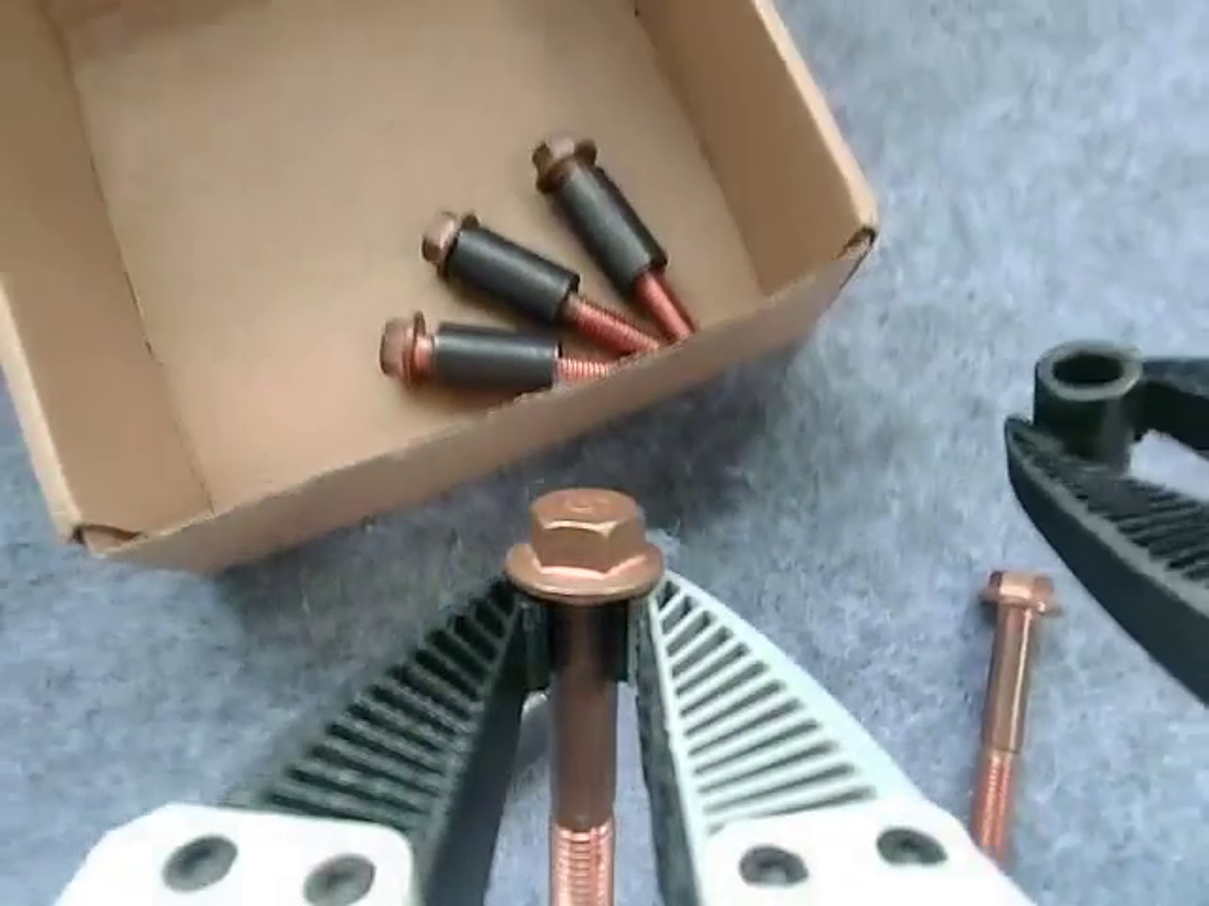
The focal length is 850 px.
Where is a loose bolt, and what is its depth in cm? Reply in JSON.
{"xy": [1005, 701], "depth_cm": 22.2}
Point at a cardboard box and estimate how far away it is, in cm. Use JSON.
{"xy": [114, 378], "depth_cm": 21.7}
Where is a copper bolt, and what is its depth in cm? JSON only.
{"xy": [582, 604], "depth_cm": 11.4}
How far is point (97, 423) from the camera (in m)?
0.20
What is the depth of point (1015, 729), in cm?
22.1
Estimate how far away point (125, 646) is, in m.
0.23
